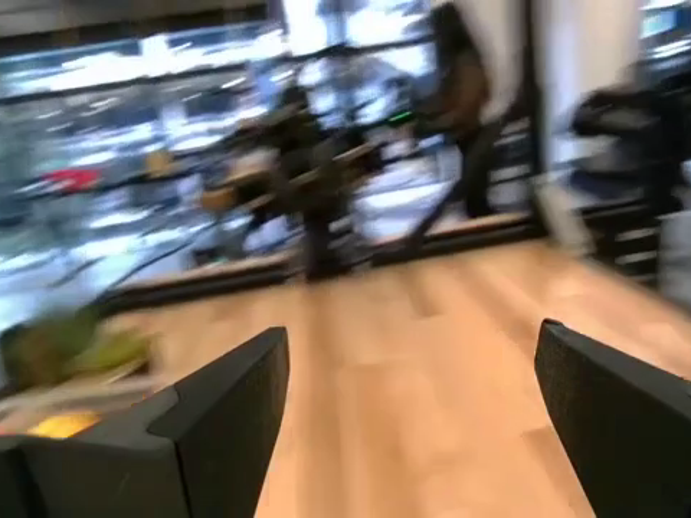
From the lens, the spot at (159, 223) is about 4.5 m away.
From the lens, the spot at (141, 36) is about 4.3 m away.
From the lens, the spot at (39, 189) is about 4.4 m away.
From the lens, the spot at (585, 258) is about 0.7 m away.
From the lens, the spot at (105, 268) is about 4.4 m away.
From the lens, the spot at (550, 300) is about 0.6 m away.
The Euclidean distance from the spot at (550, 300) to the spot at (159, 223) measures 4.5 m.
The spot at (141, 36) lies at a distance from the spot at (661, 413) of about 5.0 m.
